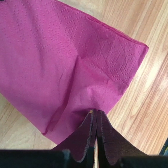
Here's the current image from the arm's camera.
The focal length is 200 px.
[INFO] the point at 139,91 depth estimate (inches): 7.7
[INFO] the paper napkin at 38,57 depth (inches): 5.5
[INFO] depth order the point at 16,125 vs the point at 103,138 - farther: point at 16,125
[INFO] the point at 44,45 z distance from camera (inches): 5.5
